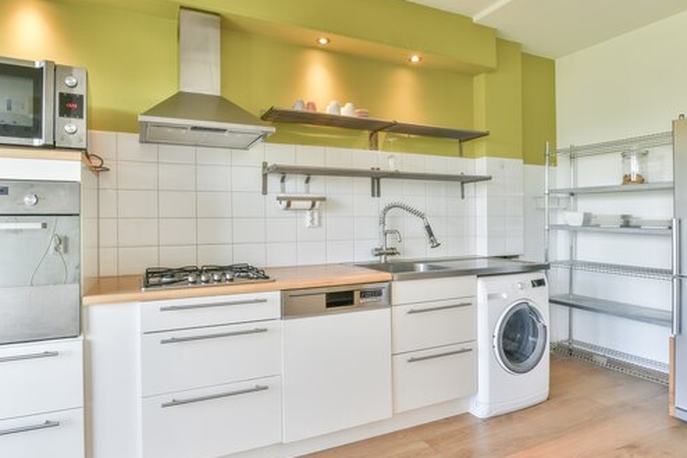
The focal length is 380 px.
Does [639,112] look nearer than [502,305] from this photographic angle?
No

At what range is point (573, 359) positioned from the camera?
345 cm

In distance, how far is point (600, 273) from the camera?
138 inches

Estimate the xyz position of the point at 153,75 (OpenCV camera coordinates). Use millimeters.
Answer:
(-1103, -886, 2116)

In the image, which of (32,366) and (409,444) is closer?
(32,366)

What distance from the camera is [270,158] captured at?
2443 millimetres

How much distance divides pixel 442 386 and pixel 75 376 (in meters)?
1.87

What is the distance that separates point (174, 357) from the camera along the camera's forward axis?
163 centimetres

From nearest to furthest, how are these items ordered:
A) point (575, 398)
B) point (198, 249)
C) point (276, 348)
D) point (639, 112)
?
point (276, 348)
point (198, 249)
point (575, 398)
point (639, 112)

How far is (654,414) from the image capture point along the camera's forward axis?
2.51 metres

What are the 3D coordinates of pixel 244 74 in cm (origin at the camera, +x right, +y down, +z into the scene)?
(-64, -98, 236)

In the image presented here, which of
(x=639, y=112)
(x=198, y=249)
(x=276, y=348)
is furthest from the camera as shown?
(x=639, y=112)

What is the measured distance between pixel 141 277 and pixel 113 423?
0.71 meters

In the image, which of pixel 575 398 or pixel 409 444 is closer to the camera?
pixel 409 444

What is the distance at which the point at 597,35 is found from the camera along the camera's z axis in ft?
10.7

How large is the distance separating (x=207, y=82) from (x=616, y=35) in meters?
3.31

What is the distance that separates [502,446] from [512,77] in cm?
274

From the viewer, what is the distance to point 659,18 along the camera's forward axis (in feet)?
9.92

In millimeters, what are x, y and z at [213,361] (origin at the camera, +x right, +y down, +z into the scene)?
(-590, 593, 1701)

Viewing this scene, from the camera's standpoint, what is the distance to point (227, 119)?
6.03 ft

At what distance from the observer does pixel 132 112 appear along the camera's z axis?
2.07 metres

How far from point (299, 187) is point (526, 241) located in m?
2.17

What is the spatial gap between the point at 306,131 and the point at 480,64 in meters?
1.48
